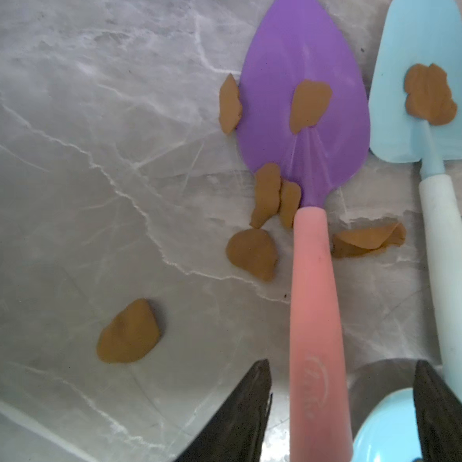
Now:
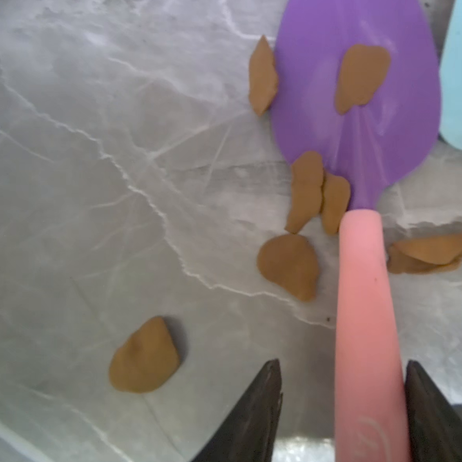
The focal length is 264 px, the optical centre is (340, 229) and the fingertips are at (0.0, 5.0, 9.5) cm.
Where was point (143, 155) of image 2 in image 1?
[128, 165]
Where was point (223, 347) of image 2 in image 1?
[197, 322]
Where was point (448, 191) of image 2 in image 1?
[379, 193]
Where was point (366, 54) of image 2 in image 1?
[313, 87]
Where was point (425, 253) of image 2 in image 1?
[359, 240]
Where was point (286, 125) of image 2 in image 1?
[250, 142]
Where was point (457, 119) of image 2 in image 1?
[383, 138]
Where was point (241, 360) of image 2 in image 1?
[213, 332]
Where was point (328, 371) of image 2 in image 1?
[285, 338]
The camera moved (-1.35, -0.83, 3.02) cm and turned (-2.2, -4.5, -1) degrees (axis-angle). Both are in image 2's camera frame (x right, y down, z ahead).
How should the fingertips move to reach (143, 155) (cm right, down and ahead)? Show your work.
Same point in image 1: (128, 165)
Lens distortion: small
With the camera's turn undone = (128, 165) rotated by (2.2, 4.5, 1) degrees = (159, 155)
Shift in x = 159 - 143 = 16 px
Pixels from centre = 159 - 340 = -181 px
Depth = (focal length * move right - pixels from centre * move ahead) / shift = (264 * (-1.35) - (-181) * 3.02) / 16 = (-356.4 - (-546.62)) / 16 = 190.22 / 16 = 11.9 cm
Right of the camera: about -8.9 cm
Down from the camera: about -3.1 cm
Offset = (right, down, depth) - fingertips = (-8.9, -3.1, 11.9) - (0.0, 5.0, 9.5) = (-8.9, -8.1, 2.4) cm
If I closed now, would that point be between the fingertips? no
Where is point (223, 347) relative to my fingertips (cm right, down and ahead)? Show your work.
Same point in image 1: (197, 322)
Lens distortion: small
With the camera's turn undone = (197, 322) rotated by (2.2, 4.5, 1) degrees = (223, 305)
Shift in y = 305 - 347 = -42 px
Pixels from centre = 305 - 229 = 76 px
Depth = (focal length * move down - pixels from centre * move ahead) / shift = (264 * (-0.83) - 76 * 3.02) / (-42) = (-219.12 - 229.52) / (-42) = -448.64 / (-42) = 10.7 cm
Right of the camera: about -4.7 cm
Down from the camera: about 4.5 cm
Offset = (right, down, depth) - fingertips = (-4.7, 4.5, 10.7) - (0.0, 5.0, 9.5) = (-4.7, -0.5, 1.2) cm
If I closed now, would that point be between the fingertips? maybe
